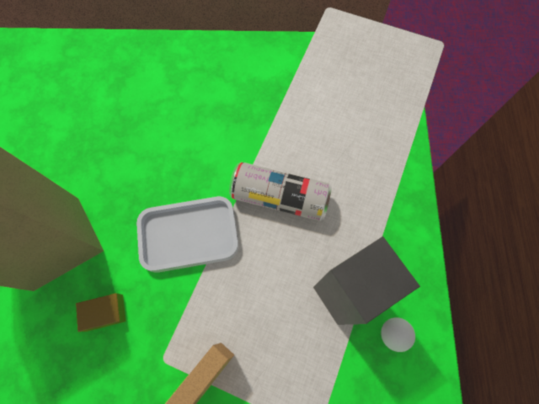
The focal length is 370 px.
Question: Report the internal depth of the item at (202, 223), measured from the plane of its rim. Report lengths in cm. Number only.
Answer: 1.3

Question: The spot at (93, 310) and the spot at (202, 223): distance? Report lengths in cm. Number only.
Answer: 17.5

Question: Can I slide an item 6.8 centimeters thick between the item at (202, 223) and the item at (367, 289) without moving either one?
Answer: yes

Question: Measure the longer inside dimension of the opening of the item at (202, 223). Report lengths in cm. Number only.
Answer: 12.2

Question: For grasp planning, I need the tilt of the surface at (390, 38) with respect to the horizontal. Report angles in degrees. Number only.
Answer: 0

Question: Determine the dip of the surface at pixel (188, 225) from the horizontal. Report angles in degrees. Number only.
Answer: 0

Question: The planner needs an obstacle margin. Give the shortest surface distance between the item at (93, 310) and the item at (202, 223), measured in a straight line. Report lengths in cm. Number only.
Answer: 4.5

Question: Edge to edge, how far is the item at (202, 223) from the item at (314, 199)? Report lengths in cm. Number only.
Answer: 0.5

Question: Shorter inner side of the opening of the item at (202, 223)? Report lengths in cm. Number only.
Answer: 7.7

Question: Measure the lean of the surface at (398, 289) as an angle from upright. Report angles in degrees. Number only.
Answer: 90

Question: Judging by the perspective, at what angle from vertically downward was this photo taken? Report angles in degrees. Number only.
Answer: 19

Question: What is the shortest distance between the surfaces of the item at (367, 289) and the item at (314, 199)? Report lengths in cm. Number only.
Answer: 6.7

